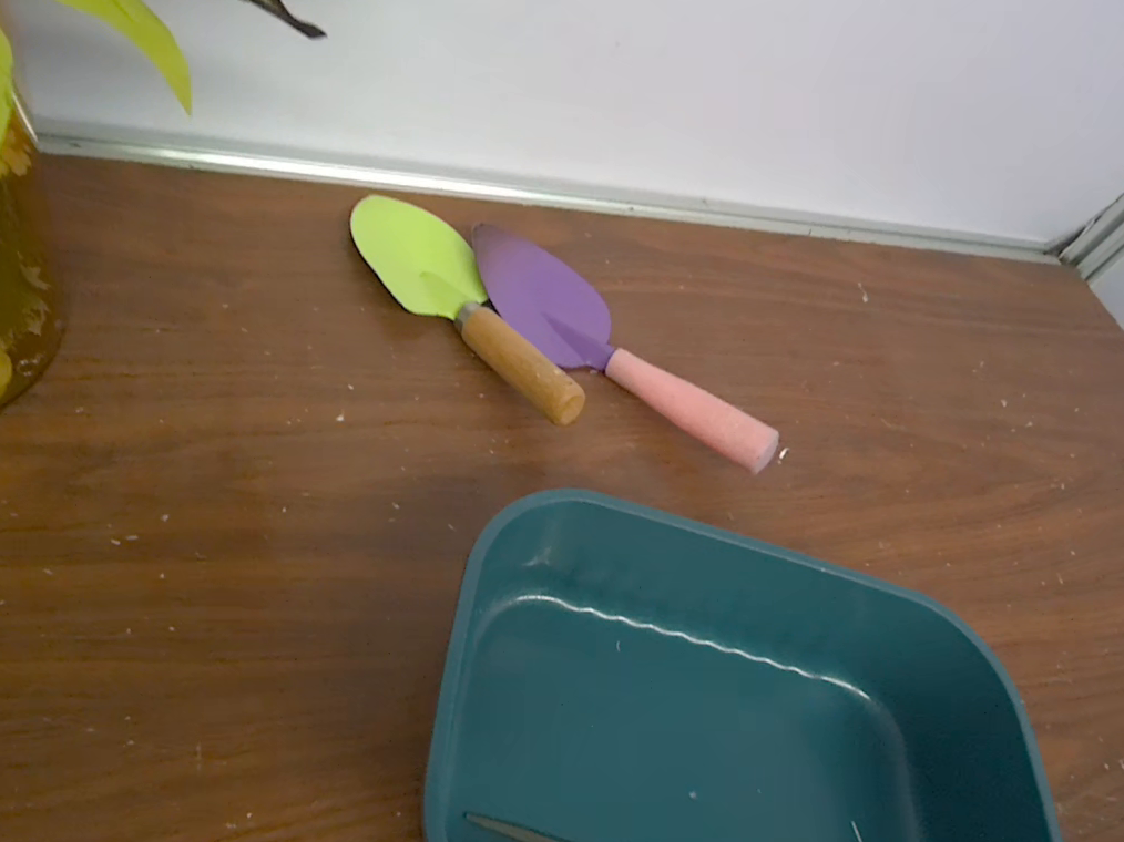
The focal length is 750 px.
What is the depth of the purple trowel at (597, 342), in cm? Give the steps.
Real size ~ 20.8 cm
Edge pixels: (472, 243), (758, 470)
Apparent size = sqrt((758 - 472)**2 + (470 - 243)**2) = 365 px
Depth = focal length * real size / apparent size = 750 * 20.8 / 365 = 42.7 cm
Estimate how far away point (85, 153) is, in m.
0.417
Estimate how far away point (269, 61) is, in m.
0.429
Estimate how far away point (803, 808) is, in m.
0.328
